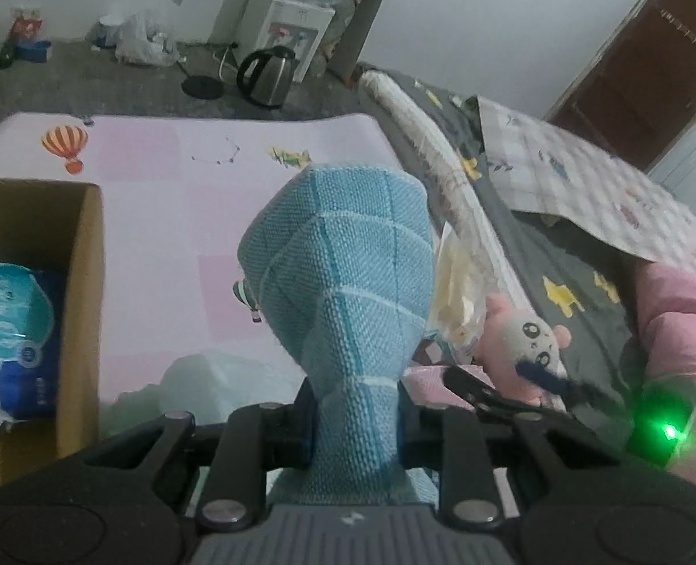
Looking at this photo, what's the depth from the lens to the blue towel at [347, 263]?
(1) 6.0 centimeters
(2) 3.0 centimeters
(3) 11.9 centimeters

(3)

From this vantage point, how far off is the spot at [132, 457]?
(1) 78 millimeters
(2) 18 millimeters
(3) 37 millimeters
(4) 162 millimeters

(1)

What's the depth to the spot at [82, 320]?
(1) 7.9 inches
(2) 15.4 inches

(1)

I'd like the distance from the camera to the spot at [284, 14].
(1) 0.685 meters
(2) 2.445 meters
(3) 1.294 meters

(3)

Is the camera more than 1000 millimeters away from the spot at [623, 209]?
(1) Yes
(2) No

(2)

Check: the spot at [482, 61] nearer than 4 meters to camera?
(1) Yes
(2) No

(1)

